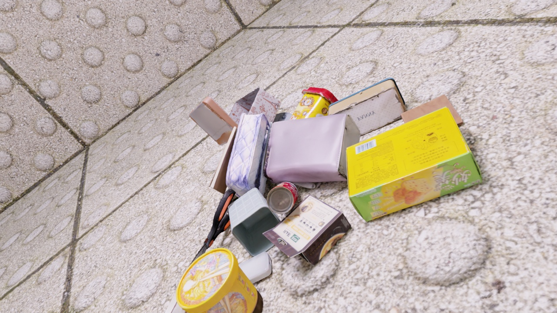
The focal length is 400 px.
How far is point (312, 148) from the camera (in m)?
0.845
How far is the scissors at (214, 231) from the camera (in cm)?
88.2
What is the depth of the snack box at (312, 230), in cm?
75.0
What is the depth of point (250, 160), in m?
0.910
